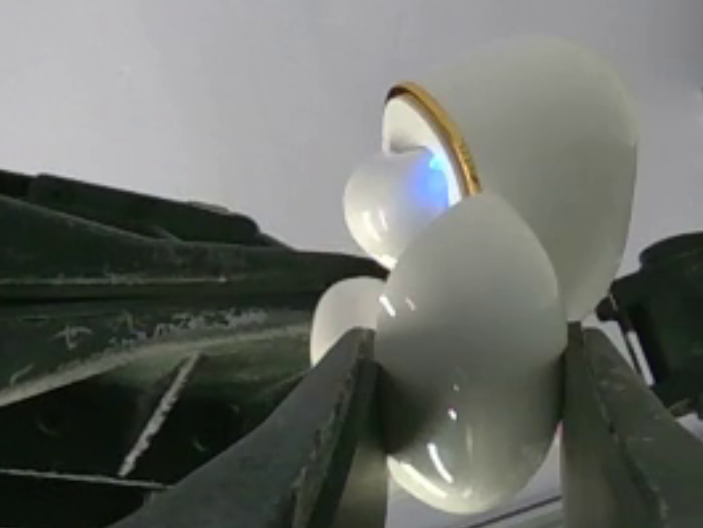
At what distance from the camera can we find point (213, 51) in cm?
84.3

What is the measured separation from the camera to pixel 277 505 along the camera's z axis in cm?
8.8

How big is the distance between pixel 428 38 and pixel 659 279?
13.86 inches

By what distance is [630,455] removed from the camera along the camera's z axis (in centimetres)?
9.5

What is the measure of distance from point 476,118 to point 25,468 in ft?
0.431

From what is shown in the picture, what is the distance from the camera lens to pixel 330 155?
0.869 metres

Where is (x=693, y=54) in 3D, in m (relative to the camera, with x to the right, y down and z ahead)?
(0.262, -0.160, 0.846)

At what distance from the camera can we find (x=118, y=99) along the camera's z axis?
2.800ft

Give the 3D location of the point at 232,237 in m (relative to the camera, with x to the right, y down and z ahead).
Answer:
(-0.025, -0.006, 0.256)

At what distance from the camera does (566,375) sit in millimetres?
129

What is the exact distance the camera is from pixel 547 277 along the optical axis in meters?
0.125

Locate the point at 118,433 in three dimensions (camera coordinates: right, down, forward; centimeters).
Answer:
(-4.4, 3.3, 23.1)

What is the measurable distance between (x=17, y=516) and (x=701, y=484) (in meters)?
0.177

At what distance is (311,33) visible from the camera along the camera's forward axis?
0.839m

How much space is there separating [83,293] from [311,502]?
121 mm

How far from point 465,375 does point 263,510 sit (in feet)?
0.139

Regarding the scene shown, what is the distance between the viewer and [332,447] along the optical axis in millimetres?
101
